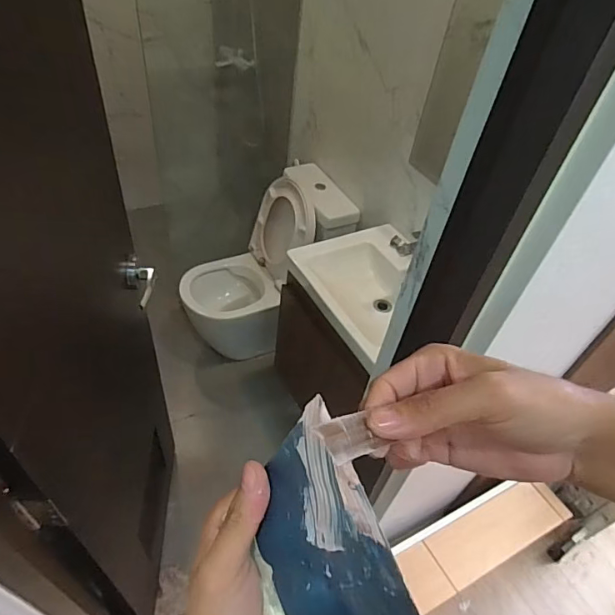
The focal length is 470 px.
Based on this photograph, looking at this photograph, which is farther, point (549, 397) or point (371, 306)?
point (371, 306)

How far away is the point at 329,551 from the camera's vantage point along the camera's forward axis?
0.235 m

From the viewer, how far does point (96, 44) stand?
2.340 metres

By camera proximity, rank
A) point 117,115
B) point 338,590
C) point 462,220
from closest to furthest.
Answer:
point 338,590 → point 462,220 → point 117,115

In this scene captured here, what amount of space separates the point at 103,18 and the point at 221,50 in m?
0.580

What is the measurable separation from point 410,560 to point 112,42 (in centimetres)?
260.6

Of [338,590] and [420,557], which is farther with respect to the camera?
[420,557]

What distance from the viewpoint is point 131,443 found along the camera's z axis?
1.185m

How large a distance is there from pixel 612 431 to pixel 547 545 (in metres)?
1.822

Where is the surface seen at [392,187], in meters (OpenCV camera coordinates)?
(0.290, -0.407, 1.692)

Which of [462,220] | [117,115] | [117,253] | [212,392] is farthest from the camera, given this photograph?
[117,115]

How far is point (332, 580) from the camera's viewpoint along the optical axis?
23.4 cm

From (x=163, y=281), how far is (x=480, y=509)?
1.629 metres

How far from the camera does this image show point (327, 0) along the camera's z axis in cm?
173.0

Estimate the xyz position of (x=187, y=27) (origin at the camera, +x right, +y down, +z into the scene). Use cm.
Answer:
(-61.1, -139.7, 250.8)

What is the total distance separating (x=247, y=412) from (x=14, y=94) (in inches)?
64.99

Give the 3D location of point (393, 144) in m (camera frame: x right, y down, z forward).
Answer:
(0.285, -0.533, 1.646)

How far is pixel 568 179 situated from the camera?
0.592 meters

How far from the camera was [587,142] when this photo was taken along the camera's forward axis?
0.563m

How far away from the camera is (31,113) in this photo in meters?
0.647

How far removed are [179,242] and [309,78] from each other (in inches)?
34.68

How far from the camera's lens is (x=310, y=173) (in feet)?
6.617

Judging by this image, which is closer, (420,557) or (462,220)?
(462,220)
